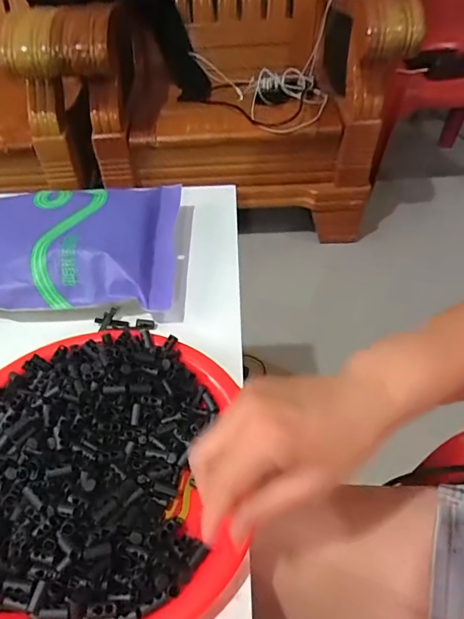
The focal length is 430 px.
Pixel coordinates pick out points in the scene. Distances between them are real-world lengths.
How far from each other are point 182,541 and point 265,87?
3.924ft

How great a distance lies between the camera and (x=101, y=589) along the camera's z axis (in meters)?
0.25

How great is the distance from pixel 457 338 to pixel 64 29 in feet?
3.31

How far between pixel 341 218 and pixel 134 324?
0.99 m

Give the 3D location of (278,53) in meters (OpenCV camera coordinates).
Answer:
(0.140, -0.797, 1.482)

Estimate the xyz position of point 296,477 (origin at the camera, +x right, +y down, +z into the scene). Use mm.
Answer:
(35, 92, 224)

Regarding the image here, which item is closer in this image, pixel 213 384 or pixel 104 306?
pixel 213 384

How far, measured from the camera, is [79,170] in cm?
115.3

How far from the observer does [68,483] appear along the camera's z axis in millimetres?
286

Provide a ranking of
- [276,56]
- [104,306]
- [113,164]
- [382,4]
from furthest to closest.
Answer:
[276,56], [113,164], [382,4], [104,306]

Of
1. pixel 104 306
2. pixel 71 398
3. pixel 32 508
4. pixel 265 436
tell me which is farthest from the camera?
pixel 104 306

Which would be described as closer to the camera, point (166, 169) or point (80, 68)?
point (80, 68)

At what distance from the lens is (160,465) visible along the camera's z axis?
1.031ft

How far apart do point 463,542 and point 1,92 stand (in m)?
1.70

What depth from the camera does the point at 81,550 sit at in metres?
0.26

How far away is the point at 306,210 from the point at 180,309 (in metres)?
0.94

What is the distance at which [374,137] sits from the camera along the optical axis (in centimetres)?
114.1

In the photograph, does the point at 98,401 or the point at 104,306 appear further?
the point at 104,306

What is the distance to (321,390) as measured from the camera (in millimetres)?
251

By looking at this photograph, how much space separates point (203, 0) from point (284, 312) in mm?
1041

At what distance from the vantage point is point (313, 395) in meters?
0.24

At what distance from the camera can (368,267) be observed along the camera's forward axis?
1.59 meters

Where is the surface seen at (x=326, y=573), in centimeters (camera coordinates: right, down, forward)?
(7.2, 20.5, 31.0)
